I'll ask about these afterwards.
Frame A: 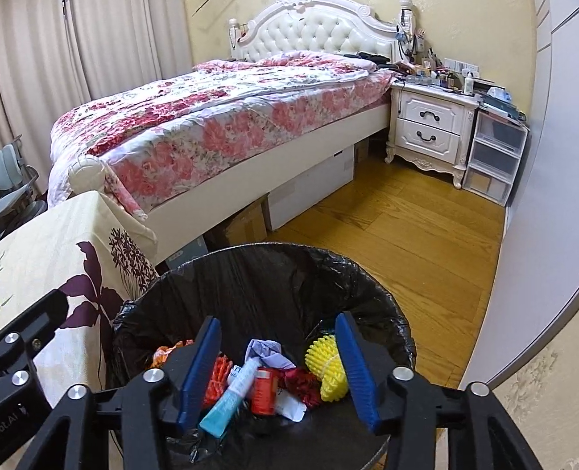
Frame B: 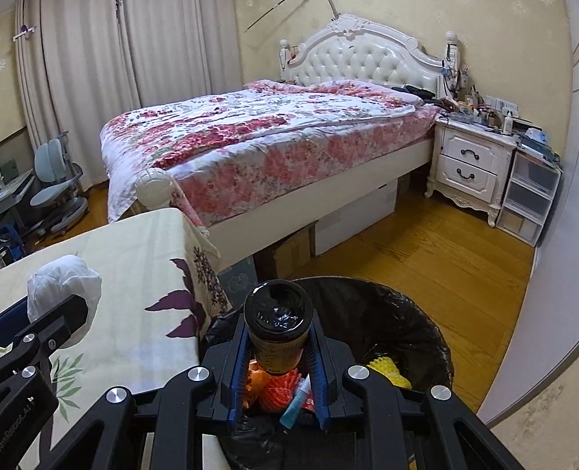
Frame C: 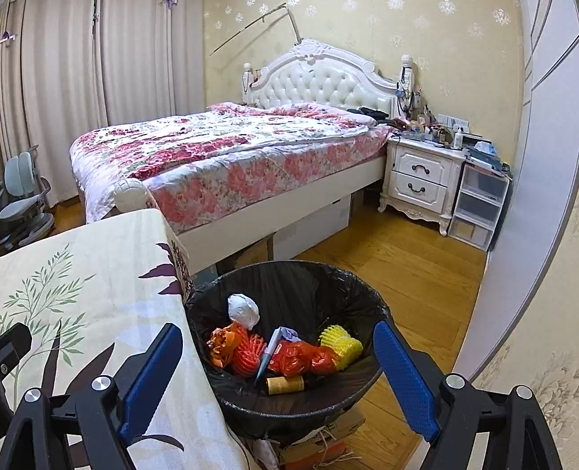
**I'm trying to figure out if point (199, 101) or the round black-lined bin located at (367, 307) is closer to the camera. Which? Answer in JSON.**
{"result": "round black-lined bin located at (367, 307)"}

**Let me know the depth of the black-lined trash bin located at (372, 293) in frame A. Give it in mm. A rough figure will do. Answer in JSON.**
{"result_mm": 244}

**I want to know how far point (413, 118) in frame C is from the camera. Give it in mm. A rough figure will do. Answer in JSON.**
{"result_mm": 1806}

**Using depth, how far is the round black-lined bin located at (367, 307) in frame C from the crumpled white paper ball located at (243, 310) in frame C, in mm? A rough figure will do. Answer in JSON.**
{"result_mm": 180}

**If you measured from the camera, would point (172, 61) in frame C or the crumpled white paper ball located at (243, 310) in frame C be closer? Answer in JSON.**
{"result": "crumpled white paper ball located at (243, 310) in frame C"}

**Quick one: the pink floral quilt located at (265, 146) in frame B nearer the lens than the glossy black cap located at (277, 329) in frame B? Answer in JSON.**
{"result": false}

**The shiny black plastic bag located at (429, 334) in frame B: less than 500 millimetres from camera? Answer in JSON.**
{"result": true}

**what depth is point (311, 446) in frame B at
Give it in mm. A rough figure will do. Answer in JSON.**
{"result_mm": 224}

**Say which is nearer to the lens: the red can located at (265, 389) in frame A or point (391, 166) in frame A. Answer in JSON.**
{"result": "red can located at (265, 389) in frame A"}

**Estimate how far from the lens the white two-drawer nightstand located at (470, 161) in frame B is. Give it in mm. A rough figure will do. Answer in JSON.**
{"result_mm": 1334}

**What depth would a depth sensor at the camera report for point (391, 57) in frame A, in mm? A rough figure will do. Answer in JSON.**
{"result_mm": 1547}

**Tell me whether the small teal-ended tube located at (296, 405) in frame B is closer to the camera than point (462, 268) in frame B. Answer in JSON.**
{"result": true}

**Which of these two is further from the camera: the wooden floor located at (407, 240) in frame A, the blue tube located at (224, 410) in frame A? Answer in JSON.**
{"result": "wooden floor"}

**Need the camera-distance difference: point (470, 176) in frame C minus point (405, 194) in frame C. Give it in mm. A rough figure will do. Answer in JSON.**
{"result_mm": -296}

